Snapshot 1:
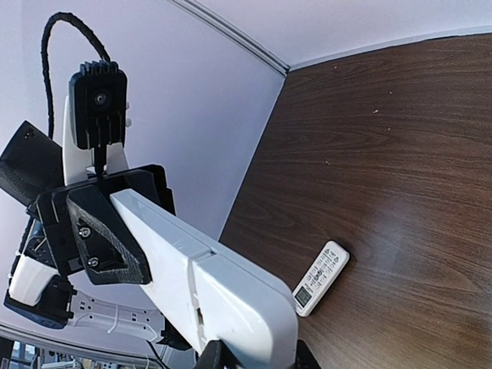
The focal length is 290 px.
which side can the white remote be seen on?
Right

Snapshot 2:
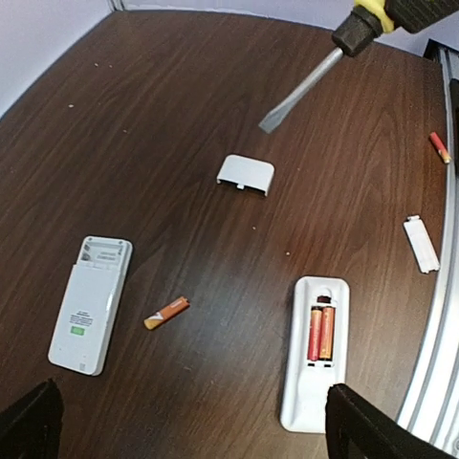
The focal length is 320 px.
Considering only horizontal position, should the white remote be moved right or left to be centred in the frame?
Right

